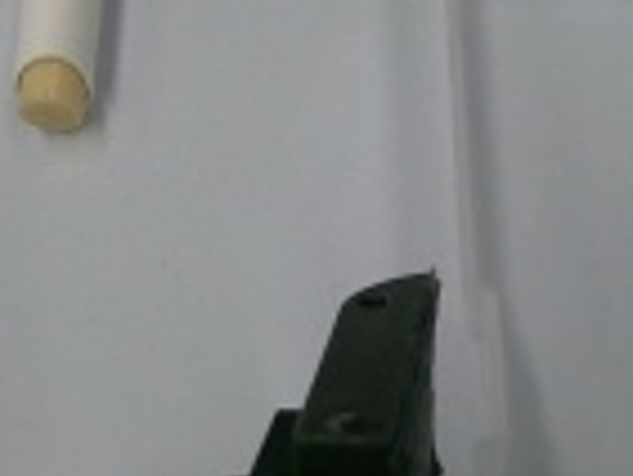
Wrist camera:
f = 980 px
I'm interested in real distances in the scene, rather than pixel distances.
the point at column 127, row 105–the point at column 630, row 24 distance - 4 inches
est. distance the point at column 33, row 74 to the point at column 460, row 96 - 3 inches
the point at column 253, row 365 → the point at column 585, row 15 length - 3 inches
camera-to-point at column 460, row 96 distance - 7 inches
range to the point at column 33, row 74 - 7 inches
